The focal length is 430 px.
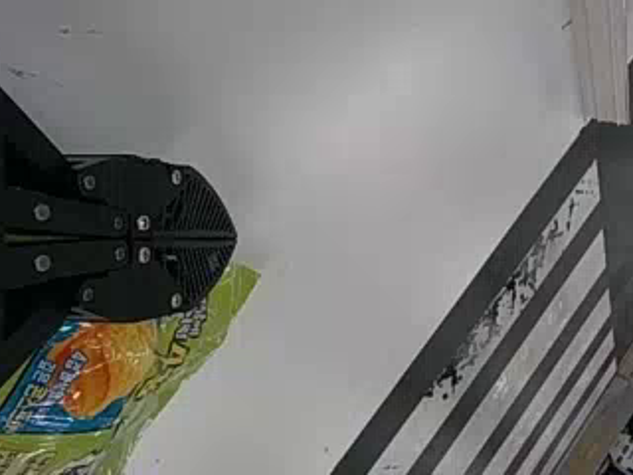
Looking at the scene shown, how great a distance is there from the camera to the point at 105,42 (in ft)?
0.621

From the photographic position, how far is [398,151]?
311mm

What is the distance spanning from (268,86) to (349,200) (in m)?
0.099

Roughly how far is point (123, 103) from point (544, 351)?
344.8cm

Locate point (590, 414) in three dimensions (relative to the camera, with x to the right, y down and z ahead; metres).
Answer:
(3.443, 2.236, 5.036)

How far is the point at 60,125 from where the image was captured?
0.191 meters

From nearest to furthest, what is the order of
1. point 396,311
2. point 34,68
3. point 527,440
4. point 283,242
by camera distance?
point 34,68 → point 283,242 → point 396,311 → point 527,440

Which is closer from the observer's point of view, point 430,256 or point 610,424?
point 430,256

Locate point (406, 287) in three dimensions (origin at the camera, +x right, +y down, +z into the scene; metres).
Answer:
(0.081, 0.045, 0.379)

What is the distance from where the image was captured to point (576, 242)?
258.1 centimetres

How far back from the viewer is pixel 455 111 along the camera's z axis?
331mm

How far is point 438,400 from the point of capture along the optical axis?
225.3 cm

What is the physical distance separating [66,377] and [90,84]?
0.122m

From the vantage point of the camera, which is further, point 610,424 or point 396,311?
point 610,424

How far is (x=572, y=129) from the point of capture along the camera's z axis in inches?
17.84

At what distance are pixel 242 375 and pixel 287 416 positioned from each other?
0.072 meters

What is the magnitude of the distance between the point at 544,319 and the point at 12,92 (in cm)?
313.6

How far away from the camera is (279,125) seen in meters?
0.249

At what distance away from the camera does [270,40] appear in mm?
227

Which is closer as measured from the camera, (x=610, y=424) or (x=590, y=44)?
(x=590, y=44)

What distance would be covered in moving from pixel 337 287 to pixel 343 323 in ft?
0.122

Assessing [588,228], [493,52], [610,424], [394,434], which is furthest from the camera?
[610,424]

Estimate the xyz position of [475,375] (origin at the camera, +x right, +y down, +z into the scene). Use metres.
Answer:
(0.933, 0.806, 2.425)
